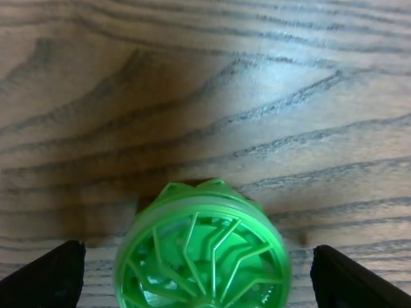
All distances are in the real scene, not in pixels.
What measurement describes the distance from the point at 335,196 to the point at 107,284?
0.09 m

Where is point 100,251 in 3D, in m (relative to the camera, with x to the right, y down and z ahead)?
(-0.039, 0.036, 0.103)

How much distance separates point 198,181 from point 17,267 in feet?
0.25

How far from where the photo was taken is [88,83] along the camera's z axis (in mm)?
90

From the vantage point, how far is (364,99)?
0.09 m

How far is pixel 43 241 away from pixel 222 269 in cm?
6.8

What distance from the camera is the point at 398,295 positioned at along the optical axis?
62mm

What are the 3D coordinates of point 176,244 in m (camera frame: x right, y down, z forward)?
(-0.008, 0.025, 0.078)

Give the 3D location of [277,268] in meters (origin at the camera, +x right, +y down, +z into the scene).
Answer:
(0.020, 0.032, 0.080)

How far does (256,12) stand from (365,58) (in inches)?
1.52

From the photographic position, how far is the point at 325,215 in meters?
0.10

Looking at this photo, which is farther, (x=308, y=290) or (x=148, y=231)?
(x=308, y=290)

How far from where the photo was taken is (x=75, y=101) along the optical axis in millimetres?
92

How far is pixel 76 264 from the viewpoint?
3.54 inches

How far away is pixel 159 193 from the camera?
0.323 ft

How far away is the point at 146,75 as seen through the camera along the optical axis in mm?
91

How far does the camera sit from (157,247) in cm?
7.6

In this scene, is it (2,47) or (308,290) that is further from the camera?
(308,290)

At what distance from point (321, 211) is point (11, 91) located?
114mm

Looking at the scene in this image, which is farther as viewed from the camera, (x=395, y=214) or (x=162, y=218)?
(x=395, y=214)

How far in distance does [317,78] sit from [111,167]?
0.247 ft
